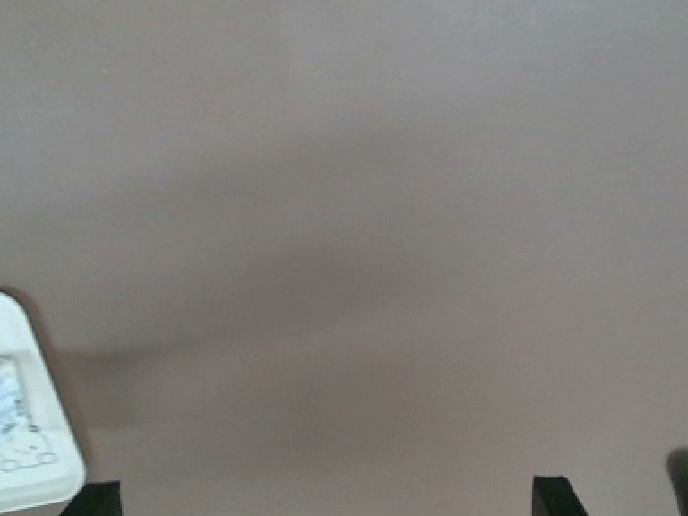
In three-dimensional space, how far apart are the spot at (561, 99) and the spot at (223, 484), in cm? Roughly is fine. 47 cm
I'd like the distance from the camera to the spot at (493, 264). (in cm) Roughly is fine. 58 cm
Between the spot at (561, 99) and the spot at (223, 484), how much farther out is the latter, in cm? Roughly is fine. 13 cm
camera to the spot at (398, 423) distance pls
(in cm) Roughly is fine. 63 cm
camera to the spot at (396, 165) distance pls
(in cm) Roughly is fine. 57 cm
Tell me the distance from the viewpoint to the spot at (42, 361). (in cm) Roughly is fine. 65 cm
Estimate depth: the spot at (527, 273). (in cm) Roughly is fine. 58 cm
